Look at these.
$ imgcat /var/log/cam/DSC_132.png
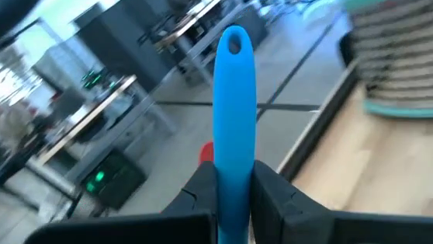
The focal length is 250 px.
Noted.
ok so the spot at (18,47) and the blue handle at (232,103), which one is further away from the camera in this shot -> spot at (18,47)
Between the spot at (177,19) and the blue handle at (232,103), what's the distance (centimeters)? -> 391
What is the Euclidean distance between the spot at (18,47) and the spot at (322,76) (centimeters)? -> 387
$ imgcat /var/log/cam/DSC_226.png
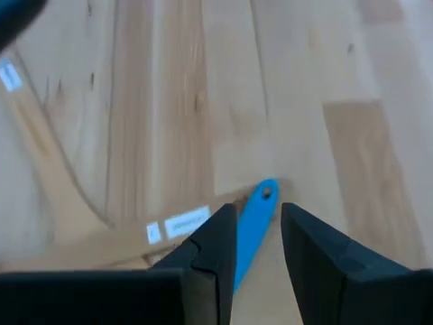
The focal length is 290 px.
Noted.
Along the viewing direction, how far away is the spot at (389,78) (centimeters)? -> 22
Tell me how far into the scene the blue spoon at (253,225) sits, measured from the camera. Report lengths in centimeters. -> 18
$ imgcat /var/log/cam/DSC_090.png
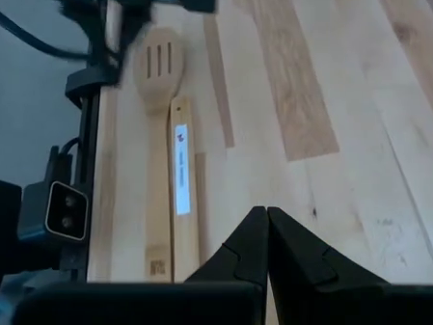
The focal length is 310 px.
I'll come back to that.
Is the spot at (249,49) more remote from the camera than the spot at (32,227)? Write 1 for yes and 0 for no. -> 1
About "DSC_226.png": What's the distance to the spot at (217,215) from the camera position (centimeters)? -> 9
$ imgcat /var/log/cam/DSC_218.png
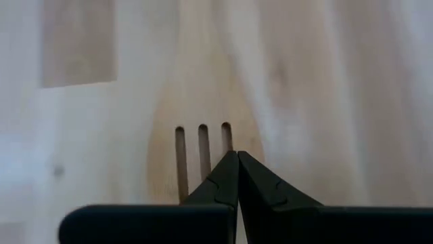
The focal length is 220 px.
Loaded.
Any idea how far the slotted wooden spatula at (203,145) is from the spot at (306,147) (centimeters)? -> 5
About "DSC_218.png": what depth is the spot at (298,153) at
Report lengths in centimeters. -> 10
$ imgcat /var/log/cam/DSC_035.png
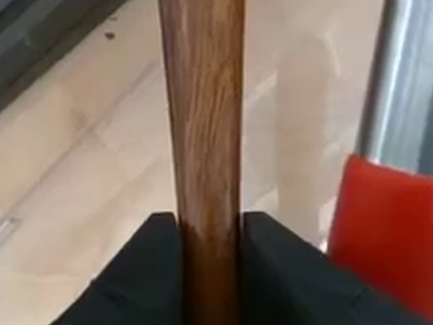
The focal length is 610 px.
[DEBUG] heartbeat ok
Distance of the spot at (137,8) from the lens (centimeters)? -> 18
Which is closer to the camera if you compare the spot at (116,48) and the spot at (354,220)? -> spot at (354,220)
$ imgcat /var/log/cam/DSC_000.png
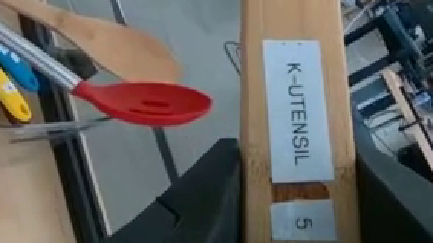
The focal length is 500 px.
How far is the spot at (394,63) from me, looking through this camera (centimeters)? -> 330
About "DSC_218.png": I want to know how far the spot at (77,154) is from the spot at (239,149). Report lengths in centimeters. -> 8
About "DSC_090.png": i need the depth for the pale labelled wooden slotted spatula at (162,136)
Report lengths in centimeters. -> 31
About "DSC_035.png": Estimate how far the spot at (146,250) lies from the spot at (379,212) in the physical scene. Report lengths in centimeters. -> 4
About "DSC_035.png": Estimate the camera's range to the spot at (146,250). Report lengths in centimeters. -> 9
